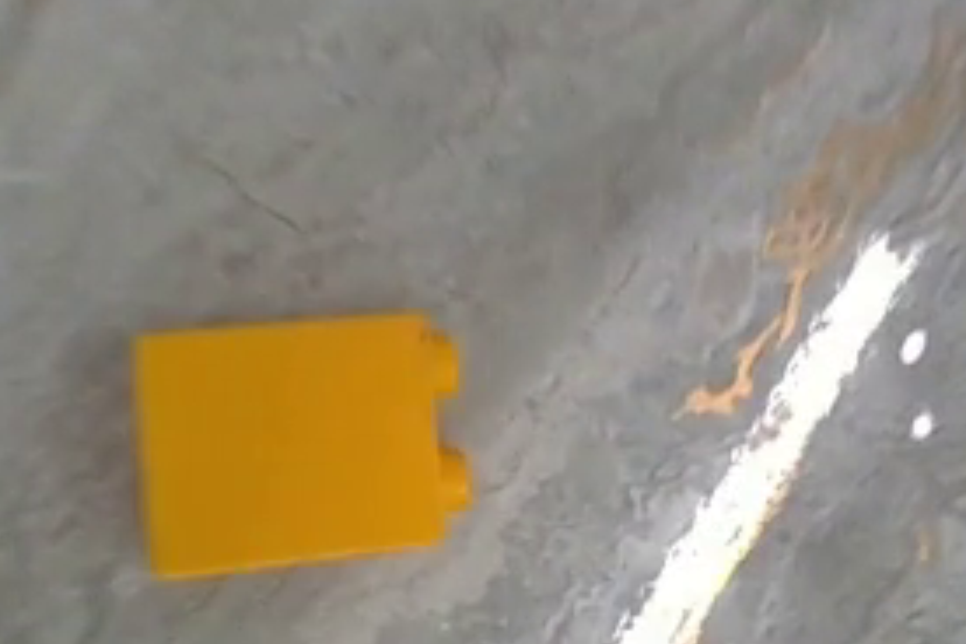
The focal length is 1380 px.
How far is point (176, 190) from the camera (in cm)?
19.2
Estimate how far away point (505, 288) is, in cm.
20.3
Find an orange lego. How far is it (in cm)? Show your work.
Position in the image: (295, 439)
Endpoints: (136, 457), (440, 433)
Apparent size = √((440 − 136)² + (457 − 433)²) = 305 px
Real size ≈ 3.9 cm
Distance = focal length × real size ÷ apparent size = 1380 × 3.9 ÷ 305 = 17.6 cm
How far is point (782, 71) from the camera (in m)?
0.217
